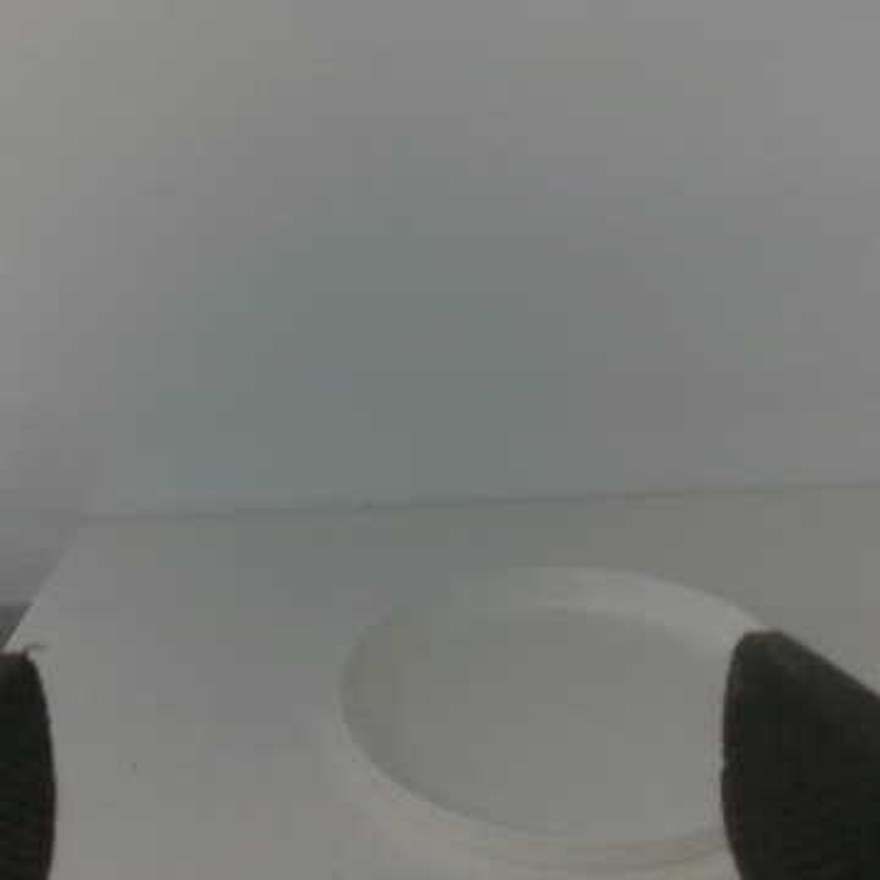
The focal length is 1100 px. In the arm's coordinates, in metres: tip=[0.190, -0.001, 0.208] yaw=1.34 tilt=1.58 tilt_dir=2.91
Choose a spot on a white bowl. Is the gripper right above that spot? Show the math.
White bowl: at (551, 710)
Where the gripper would land: below the image
Error right in the image ≈ 0.069 m
Error up in the image ≈ 0.280 m
Image right, in the arm's axes = (cos(yaw), sin(yaw)) = (cos(1.34), sin(1.34)) = (0.229, 0.973)
Image up, in the arm's axes = (-sin(yaw), cos(yaw)) = (-0.973, 0.229)
Move = error right * image right + error up * image up = 0.069 * (0.229, 0.973) + 0.280 * (-0.973, 0.229) = (-0.257, 0.131) m
Goal = tip + move = (0.190, -0.001) + (-0.257, 0.131) = (-0.067, 0.130) m
Length of the move = sqrt((-0.257)^2 + 0.131^2) = 0.288 m
Lined up (within 0.02 m)? 0.288 >= 0.02, so no
